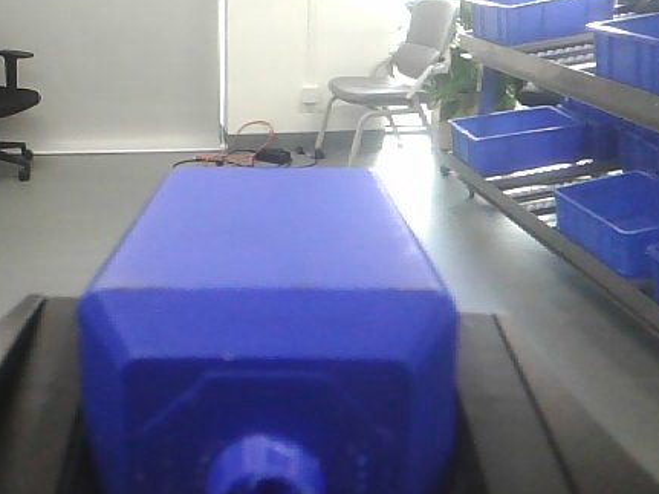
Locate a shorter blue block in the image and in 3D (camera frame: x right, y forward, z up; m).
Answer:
(266, 306), at (-0.006, 0.078, -0.006)

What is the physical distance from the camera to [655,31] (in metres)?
1.963

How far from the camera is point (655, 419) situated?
6.299 ft

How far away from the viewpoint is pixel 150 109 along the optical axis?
3594mm

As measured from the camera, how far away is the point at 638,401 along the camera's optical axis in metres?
1.984

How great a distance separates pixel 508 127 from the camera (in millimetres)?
2863

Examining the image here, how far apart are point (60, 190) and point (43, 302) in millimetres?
3298

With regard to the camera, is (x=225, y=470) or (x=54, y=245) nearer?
(x=225, y=470)

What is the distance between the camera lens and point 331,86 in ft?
11.567

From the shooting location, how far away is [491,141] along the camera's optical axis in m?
2.742

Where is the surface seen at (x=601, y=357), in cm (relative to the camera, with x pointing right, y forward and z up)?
(72.6, 216.5, -29.2)

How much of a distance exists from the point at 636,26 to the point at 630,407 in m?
0.947

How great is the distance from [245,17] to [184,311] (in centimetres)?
361.0

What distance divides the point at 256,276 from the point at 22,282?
8.230ft

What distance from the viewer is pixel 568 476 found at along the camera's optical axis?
0.250 feet

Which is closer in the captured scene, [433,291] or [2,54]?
[433,291]

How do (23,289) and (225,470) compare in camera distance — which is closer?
(225,470)

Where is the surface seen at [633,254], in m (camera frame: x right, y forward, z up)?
(0.745, 1.976, -0.015)
